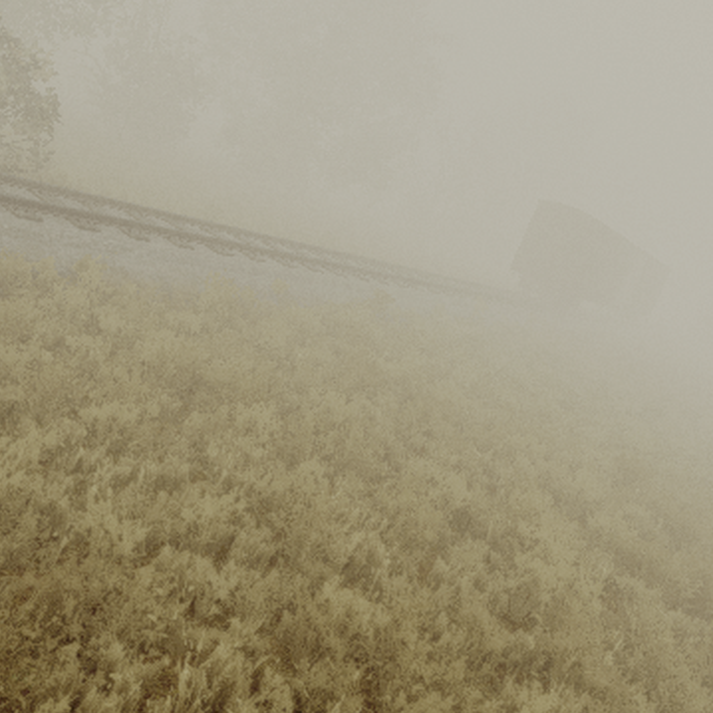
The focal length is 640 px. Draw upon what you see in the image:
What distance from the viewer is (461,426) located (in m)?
11.2

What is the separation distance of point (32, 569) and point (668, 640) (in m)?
5.07

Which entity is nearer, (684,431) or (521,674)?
(521,674)

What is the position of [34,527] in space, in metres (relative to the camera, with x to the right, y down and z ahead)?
(-2.19, 1.12, 4.87)

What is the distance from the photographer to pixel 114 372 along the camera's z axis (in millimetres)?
7017

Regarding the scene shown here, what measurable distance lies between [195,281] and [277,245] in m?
5.73

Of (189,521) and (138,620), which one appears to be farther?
(189,521)

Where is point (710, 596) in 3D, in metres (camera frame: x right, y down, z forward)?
(4.45, 2.94, 8.08)

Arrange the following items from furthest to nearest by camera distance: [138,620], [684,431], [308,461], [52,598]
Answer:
[684,431] > [308,461] > [138,620] > [52,598]

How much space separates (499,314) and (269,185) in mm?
18123

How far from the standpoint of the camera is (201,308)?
35.4ft

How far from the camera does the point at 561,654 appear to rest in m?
5.56

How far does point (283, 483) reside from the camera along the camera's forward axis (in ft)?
20.1

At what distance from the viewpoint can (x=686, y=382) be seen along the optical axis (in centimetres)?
2789

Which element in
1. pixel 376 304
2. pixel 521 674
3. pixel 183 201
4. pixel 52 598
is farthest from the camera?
pixel 183 201

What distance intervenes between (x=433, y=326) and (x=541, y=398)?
12.3 ft

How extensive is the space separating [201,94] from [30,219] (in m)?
22.6

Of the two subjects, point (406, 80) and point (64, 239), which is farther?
point (406, 80)

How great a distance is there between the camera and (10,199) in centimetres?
1056
